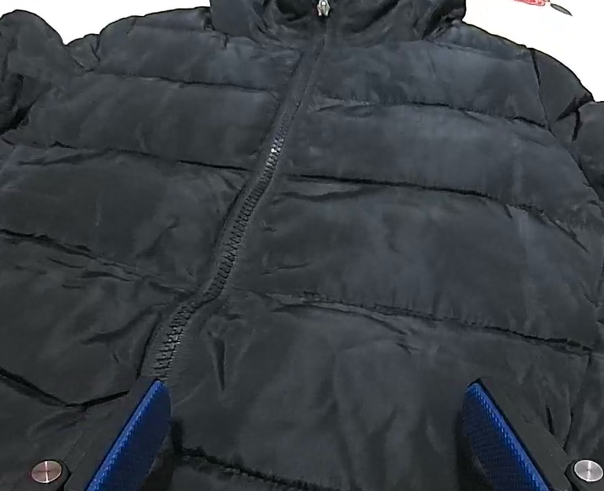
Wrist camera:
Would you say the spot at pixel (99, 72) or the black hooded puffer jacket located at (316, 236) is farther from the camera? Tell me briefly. the spot at pixel (99, 72)
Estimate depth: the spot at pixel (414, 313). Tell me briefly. Looks like 15.6 cm.
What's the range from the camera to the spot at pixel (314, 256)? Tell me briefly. 17.6 cm from the camera.
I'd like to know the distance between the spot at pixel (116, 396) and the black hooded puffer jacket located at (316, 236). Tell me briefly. About 10.4 cm, straight-line.
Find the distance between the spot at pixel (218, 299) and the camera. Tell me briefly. About 16.0 cm.
